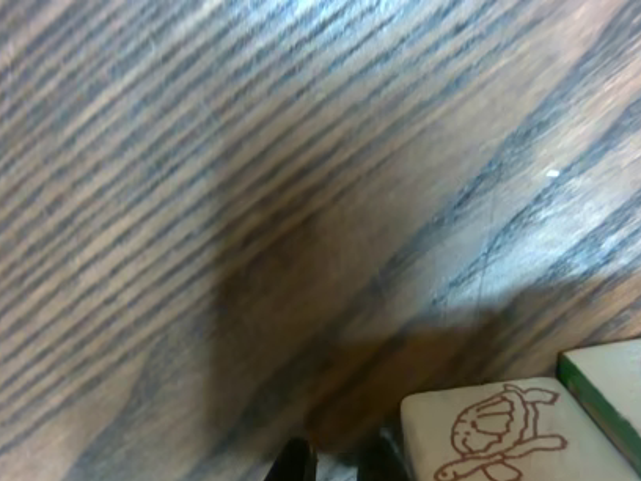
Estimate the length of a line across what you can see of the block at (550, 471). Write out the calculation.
Physical span ≈ 3.1 cm
Endpoints: (412, 471), (633, 471)
Span in pixels = 633 - 412 = 221 px
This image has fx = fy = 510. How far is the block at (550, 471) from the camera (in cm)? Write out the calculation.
Depth = focal length · physical span / span in pixels = 510 · 3.1 / 221 = 7.2 cm
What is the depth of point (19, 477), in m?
0.103
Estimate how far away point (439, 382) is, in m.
0.095
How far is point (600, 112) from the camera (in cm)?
8.0
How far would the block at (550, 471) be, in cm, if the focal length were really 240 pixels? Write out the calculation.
Depth = focal length · physical span / span in pixels = 240 · 3.1 / 221 = 3.4 cm
